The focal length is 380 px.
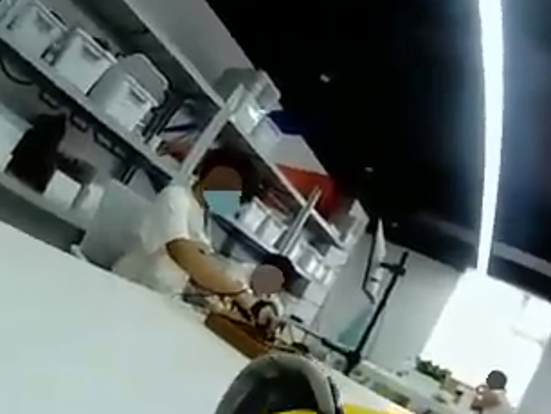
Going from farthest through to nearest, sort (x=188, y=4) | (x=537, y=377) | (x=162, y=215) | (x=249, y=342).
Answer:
(x=537, y=377)
(x=188, y=4)
(x=162, y=215)
(x=249, y=342)

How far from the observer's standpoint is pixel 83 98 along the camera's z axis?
70.13 inches

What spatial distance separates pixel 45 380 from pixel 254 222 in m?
2.945

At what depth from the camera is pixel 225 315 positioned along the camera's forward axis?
1239 mm

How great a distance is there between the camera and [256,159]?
3191 millimetres

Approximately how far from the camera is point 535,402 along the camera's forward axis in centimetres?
386.8

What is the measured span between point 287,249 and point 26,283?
3.090 metres

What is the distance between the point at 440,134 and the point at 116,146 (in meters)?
2.641

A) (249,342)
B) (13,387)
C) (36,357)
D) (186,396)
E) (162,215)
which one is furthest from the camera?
(162,215)

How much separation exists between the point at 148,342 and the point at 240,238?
2.850 m

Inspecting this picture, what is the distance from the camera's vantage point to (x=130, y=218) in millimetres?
1565

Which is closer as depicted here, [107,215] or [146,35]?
[107,215]

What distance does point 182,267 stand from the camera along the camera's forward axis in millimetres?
1330

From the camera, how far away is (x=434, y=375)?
2934mm

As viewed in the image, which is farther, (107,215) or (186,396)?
(107,215)

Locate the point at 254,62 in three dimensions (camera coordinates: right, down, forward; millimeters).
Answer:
(-222, -1379, 3450)

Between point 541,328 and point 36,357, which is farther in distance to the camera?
point 541,328

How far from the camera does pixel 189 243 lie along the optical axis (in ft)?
4.381

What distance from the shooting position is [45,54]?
1.676 meters

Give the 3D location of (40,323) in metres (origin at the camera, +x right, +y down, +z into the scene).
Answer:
(-0.363, 0.164, 0.479)

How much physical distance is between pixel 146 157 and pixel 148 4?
1169 millimetres

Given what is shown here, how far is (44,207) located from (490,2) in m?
2.480

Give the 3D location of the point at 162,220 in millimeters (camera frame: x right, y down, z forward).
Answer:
(-415, 44, 1359)
